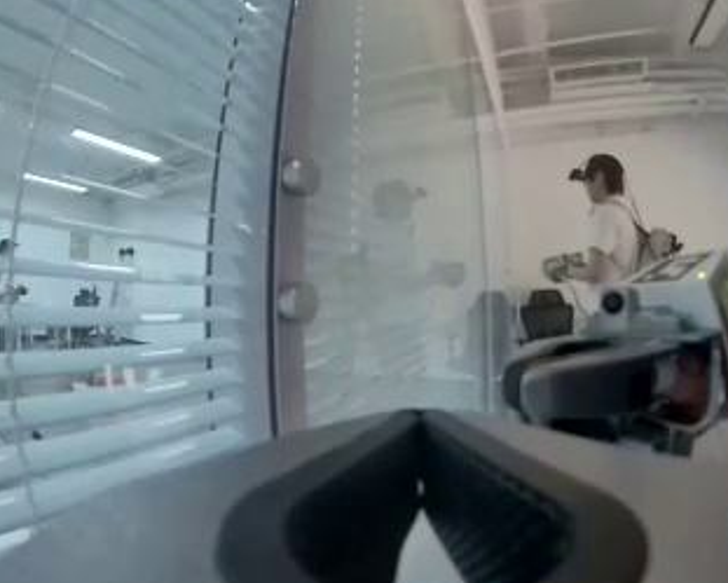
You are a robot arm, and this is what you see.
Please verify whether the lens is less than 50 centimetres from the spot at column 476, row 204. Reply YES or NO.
NO
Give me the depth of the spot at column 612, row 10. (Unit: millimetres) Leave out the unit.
1807
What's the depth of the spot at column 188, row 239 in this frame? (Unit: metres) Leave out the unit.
0.217
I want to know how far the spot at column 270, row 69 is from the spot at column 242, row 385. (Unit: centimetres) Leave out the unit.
25.0
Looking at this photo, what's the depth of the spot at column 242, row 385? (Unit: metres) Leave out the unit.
0.254
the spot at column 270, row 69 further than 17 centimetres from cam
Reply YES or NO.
YES
